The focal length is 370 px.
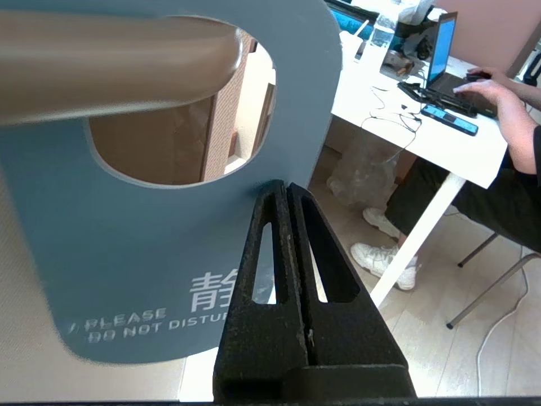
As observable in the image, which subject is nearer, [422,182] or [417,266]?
[422,182]

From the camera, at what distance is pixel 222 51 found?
86mm

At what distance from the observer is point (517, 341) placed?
1.387 m

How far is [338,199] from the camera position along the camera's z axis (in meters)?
1.784

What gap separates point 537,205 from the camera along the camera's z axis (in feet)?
3.174

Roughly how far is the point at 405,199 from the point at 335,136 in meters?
0.985

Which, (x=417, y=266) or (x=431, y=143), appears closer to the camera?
(x=431, y=143)

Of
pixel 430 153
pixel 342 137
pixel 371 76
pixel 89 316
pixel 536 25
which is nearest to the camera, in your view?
pixel 89 316

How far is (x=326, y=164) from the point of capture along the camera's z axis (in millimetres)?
2002

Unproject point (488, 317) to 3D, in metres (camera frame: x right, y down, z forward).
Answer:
(0.842, 0.442, 1.437)

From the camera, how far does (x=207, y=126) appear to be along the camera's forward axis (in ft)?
0.520

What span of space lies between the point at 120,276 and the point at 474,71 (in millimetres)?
1446

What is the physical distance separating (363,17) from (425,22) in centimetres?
20.6

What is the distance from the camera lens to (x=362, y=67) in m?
1.032

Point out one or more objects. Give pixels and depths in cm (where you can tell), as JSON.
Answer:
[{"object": "seated person", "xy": [539, 140], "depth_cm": 85.5}, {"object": "brown door handle", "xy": [60, 62]}, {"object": "grey-blue sign", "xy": [128, 237]}]

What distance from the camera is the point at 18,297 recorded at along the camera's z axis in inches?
6.67

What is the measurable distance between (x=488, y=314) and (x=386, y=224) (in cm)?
51.3

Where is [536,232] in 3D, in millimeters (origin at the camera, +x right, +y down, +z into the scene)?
(708, 79, 1001)
